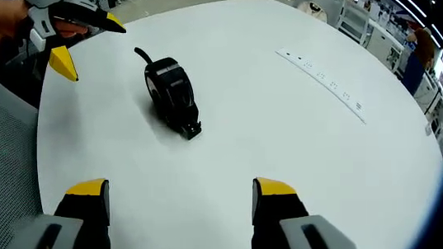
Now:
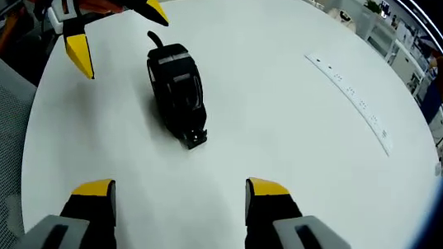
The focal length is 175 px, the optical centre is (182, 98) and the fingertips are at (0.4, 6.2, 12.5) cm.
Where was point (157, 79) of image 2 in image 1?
[158, 87]
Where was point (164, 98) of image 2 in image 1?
[164, 101]
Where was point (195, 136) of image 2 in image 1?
[192, 128]
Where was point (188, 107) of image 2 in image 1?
[184, 105]
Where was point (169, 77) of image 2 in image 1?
[167, 84]
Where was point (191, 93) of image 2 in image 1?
[186, 94]
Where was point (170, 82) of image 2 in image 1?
[168, 87]
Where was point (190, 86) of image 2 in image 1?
[184, 89]
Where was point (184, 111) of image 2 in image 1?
[181, 109]
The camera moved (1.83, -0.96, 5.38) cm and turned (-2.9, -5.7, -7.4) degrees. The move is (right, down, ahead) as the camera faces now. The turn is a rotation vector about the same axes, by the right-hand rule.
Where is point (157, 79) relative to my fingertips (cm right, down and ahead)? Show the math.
Same point in image 1: (158, 87)
Lens distortion: small
Without the rotation = (158, 87) rotated by (2.9, 5.7, 7.4) degrees = (178, 76)
Shift in x = 178 - 157 = 21 px
Pixels from centre = 178 - 182 = -4 px
Depth = (focal length * move right - pixels from centre * move ahead) / shift = (175 * 1.83 - (-4) * 5.38) / 21 = (320.25 - (-21.52)) / 21 = 341.77 / 21 = 16.3 cm
Right of the camera = (x - centre x) * depth / focal length = (157 - 182) * 16.3 / 175 = -2.3 cm
Down from the camera = (y - centre y) * depth / focal length = (79 - 98) * 16.3 / 175 = -1.8 cm
Offset = (right, down, depth) - fingertips = (-2.3, -1.8, 16.3) - (0.4, 6.2, 12.5) = (-2.7, -8.0, 3.8) cm
Between the fingers? no
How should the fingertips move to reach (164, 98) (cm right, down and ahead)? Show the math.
Same point in image 1: (164, 101)
Lens distortion: small
Without the rotation = (164, 101) rotated by (2.9, 5.7, 7.4) degrees = (182, 91)
Shift in x = 182 - 164 = 18 px
Pixels from centre = 182 - 182 = 0 px
Depth = (focal length * move right - pixels from centre * move ahead) / shift = (175 * 1.83 - 0 * 5.38) / 18 = (320.25 - 0) / 18 = 320.25 / 18 = 17.8 cm
Right of the camera = (x - centre x) * depth / focal length = (164 - 182) * 17.8 / 175 = -1.8 cm
Down from the camera = (y - centre y) * depth / focal length = (98 - 98) * 17.8 / 175 = 0.0 cm
Offset = (right, down, depth) - fingertips = (-1.8, 0.0, 17.8) - (0.4, 6.2, 12.5) = (-2.2, -6.2, 5.3) cm
Between the fingers? no
